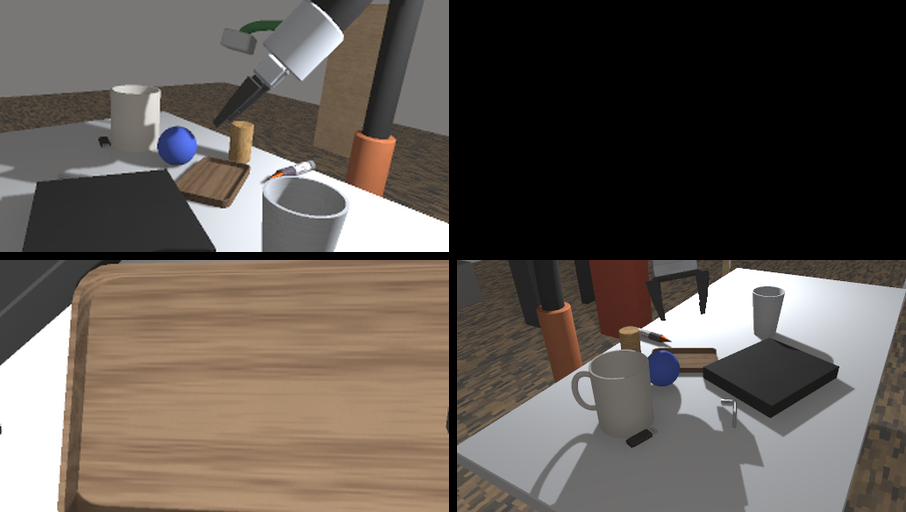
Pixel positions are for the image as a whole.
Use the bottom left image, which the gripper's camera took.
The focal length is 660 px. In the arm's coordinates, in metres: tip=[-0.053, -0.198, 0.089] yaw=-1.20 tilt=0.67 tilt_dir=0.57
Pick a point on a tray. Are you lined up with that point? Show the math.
Tray: pixel (291, 407)
Going straight down, the gripper lands at: (292, 425)
Gap right in the image ≈ 0.000 m
Gap up in the image ≈ 0.005 m
Image right, in the arm's axes = (cos(yaw), sin(yaw)) = (cos(-1.20), sin(-1.20)) = (0.362, -0.932)
Image up, in the arm's axes = (-sin(yaw), cos(yaw)) = (0.932, 0.362)
Move = gap right × image right + gap up × image up = 0.000 × (0.362, -0.932) + 0.005 × (0.932, 0.362) = (0.005, 0.002) m
New position = tip + move = (-0.053, -0.198) + (0.005, 0.002) = (-0.048, -0.196) m
Distance to move = √(0.005² + 0.002²) = 0.005 m
Lined up (within 0.02 m)? 0.005 < 0.02, so yes
